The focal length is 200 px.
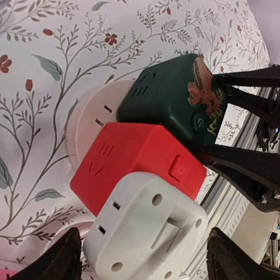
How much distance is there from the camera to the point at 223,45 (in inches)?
11.60

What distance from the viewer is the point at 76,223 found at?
0.168 m

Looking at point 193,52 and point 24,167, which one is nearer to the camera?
point 24,167

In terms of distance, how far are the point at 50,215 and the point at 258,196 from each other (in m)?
0.167

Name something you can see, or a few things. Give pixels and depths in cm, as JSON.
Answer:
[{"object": "white plug", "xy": [146, 233], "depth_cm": 8.1}]

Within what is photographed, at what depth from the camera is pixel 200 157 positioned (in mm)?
122

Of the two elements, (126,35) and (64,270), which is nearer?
(64,270)

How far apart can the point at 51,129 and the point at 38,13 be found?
0.341 feet

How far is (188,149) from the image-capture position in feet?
0.401

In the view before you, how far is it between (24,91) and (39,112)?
0.069 feet

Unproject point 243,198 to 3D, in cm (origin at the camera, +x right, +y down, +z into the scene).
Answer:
(21.5, 12.3, 36.4)

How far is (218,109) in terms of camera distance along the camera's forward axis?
13.5cm

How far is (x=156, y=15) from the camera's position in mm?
208

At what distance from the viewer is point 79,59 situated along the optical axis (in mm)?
161

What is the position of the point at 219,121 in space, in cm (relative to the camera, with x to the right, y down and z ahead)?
(5.8, -1.3, 13.6)

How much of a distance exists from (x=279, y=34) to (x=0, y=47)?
640 millimetres

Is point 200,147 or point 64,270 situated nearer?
point 64,270

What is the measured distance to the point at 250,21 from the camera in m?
0.376
